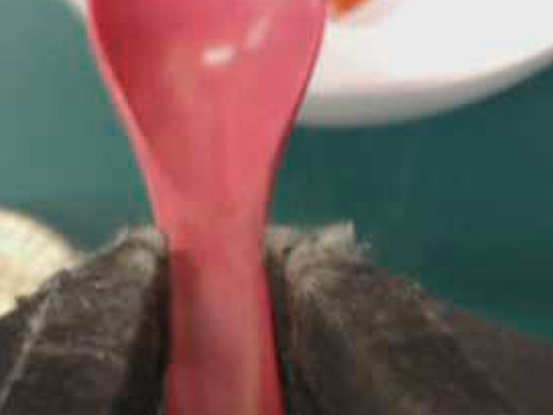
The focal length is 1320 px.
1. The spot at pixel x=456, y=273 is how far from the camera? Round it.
32 cm.
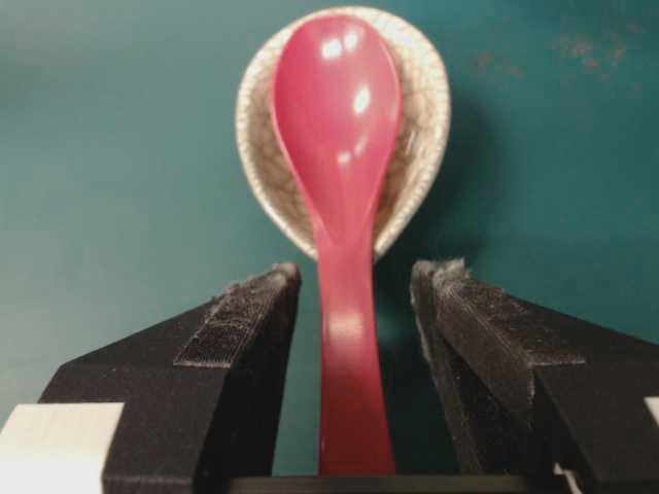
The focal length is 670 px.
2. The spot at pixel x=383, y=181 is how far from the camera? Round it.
18 cm.
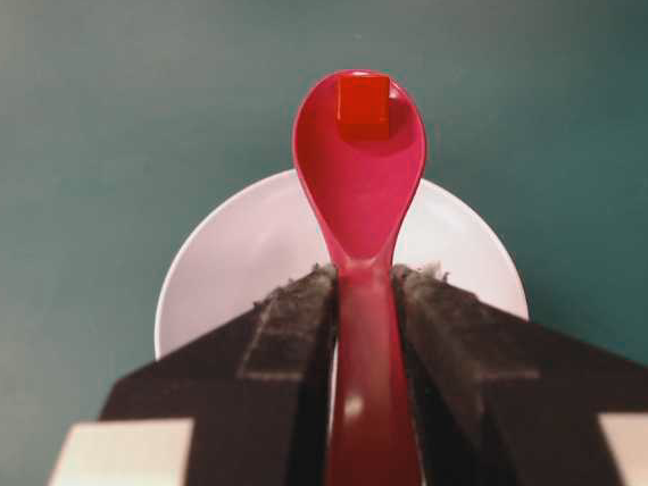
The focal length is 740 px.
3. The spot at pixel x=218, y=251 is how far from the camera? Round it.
34 cm.
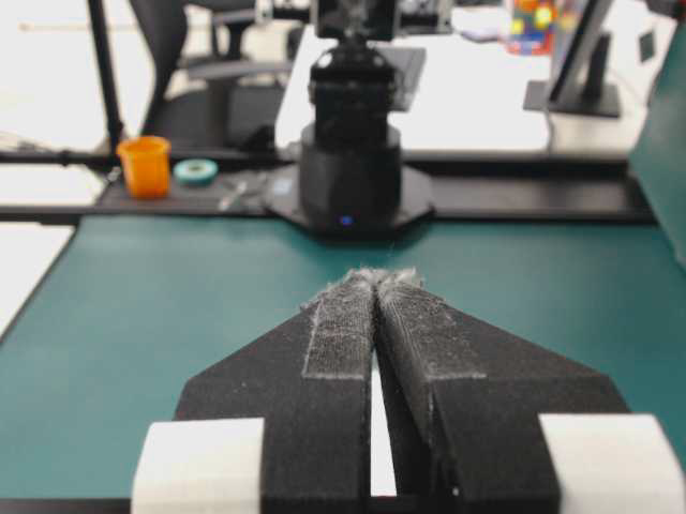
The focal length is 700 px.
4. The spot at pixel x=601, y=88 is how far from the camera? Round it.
130 cm.
